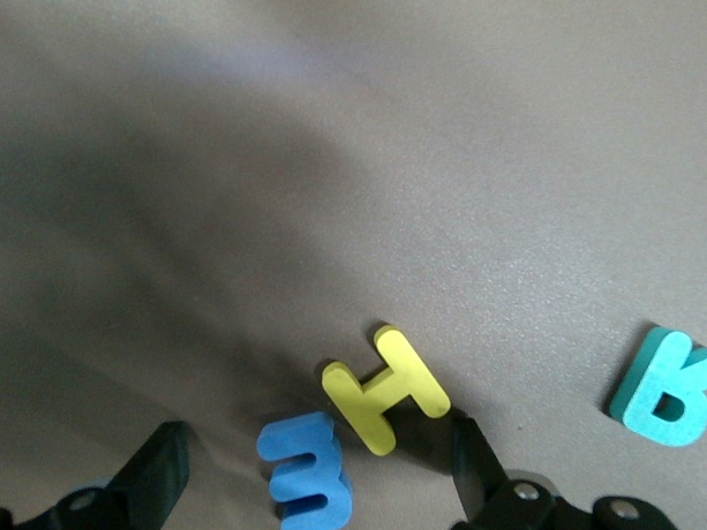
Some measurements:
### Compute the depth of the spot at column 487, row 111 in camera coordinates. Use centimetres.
About 14 centimetres.

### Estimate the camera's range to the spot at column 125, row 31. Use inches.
The spot at column 125, row 31 sits about 5 inches away.

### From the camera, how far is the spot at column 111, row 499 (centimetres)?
Close to 10 centimetres.

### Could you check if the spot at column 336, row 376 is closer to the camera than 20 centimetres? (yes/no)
yes

